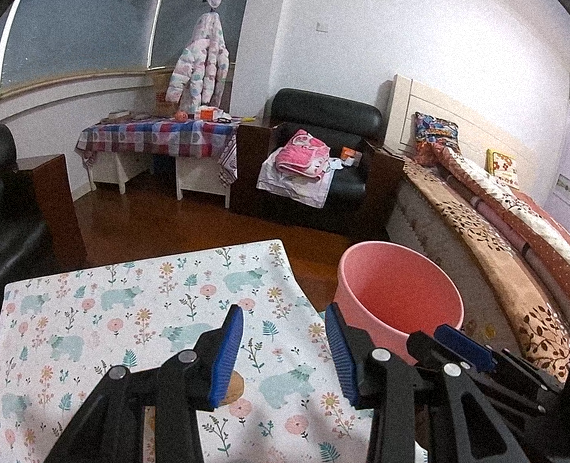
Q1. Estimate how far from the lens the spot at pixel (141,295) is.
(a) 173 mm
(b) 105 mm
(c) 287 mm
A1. (c)

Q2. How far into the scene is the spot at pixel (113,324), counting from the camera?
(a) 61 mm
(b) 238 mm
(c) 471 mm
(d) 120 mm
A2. (b)

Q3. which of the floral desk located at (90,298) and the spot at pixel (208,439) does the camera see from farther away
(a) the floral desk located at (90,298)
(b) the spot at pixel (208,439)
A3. (a)

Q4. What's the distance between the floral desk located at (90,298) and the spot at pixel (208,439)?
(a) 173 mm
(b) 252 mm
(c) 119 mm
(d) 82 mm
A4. (b)

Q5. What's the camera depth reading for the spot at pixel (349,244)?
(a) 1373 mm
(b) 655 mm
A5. (a)

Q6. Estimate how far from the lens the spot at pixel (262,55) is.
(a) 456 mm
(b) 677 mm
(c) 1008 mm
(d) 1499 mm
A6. (d)

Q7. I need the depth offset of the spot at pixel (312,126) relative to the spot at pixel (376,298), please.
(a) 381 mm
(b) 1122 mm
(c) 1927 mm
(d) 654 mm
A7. (b)

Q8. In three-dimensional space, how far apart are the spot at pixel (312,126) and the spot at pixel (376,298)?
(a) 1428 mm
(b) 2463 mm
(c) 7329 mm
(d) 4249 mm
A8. (a)

